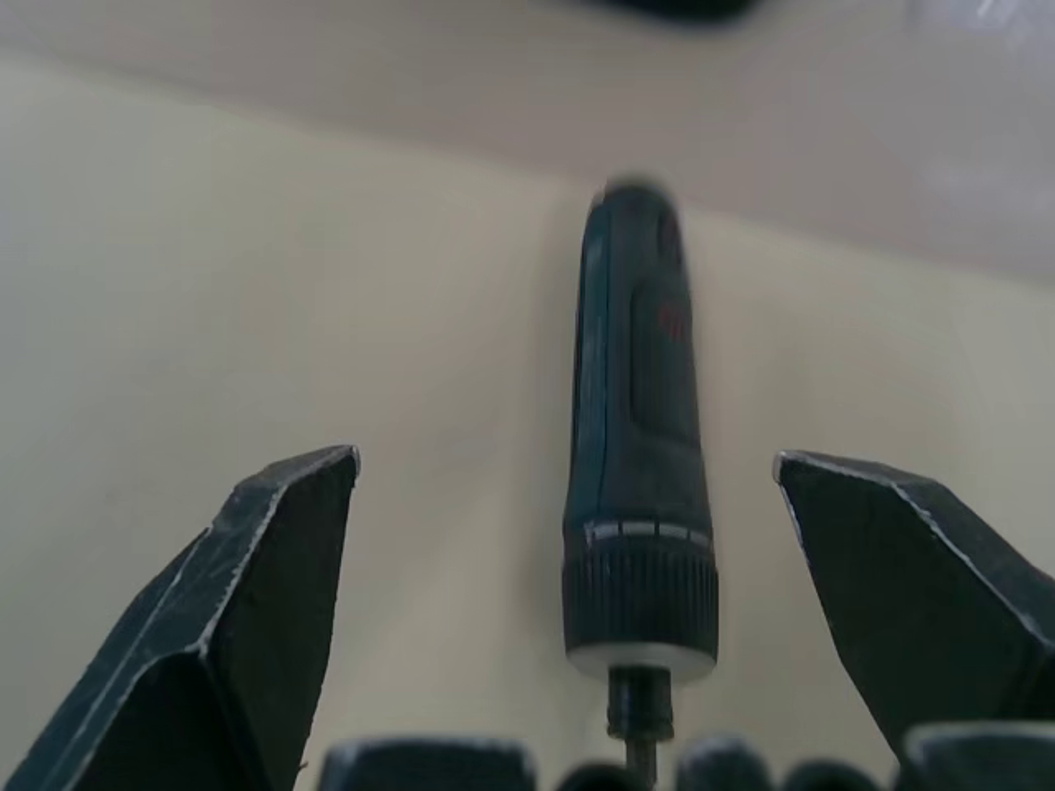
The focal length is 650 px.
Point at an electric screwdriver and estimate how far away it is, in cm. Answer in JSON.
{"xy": [638, 584], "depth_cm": 14.1}
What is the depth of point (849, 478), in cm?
8.4
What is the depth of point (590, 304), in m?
0.19
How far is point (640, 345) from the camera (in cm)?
17.9
